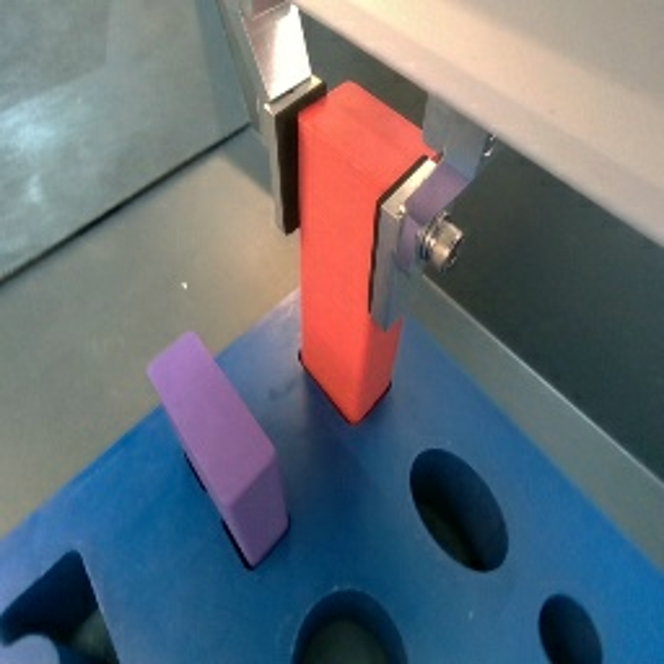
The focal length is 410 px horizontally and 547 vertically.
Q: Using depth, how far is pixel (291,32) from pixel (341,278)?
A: 6.1 cm.
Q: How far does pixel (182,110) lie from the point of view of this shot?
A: 36.3 cm.
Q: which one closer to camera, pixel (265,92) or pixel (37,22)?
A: Pixel (265,92).
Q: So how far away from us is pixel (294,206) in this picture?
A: 14.5 cm.
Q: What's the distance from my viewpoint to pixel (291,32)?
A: 12.3 cm.
